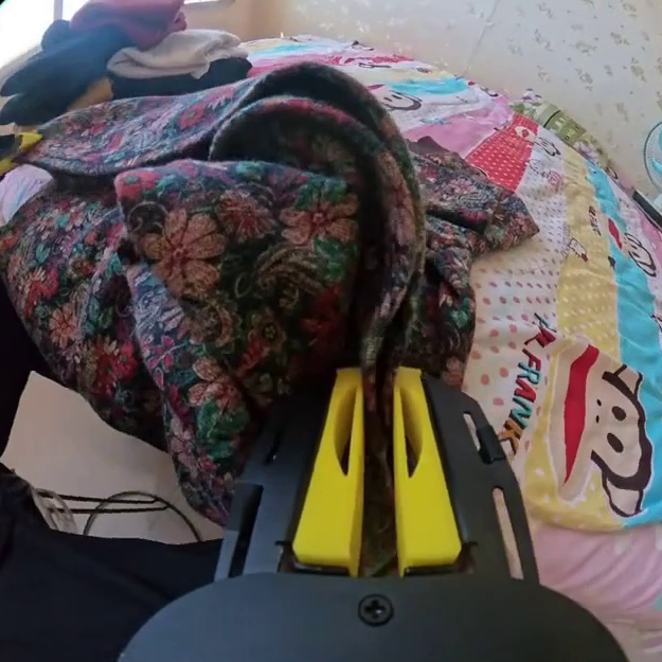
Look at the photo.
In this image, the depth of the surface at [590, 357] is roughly 237 millimetres.
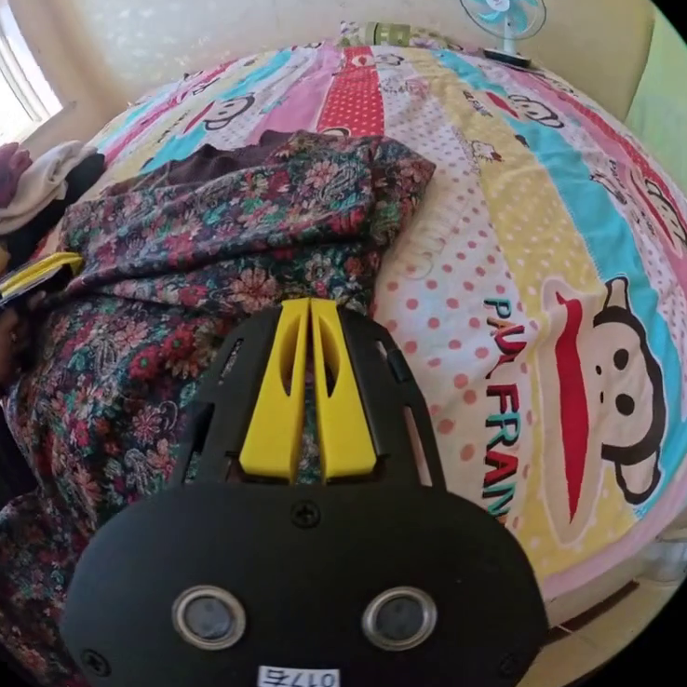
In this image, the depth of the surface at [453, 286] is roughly 189 millimetres.
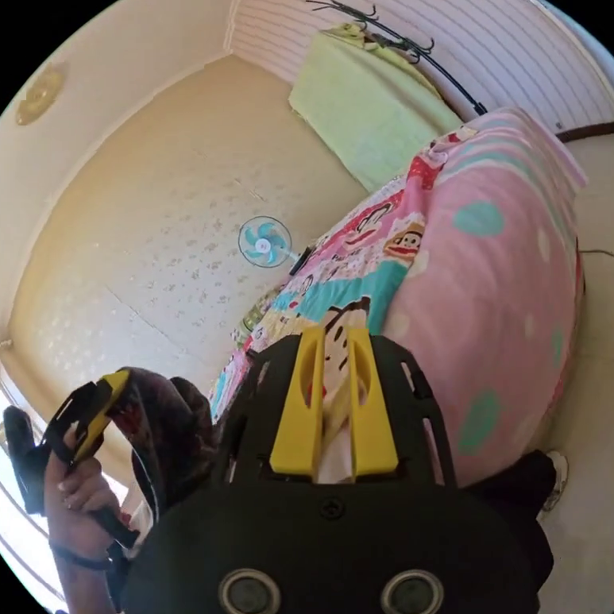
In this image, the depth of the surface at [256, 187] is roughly 1820 millimetres.
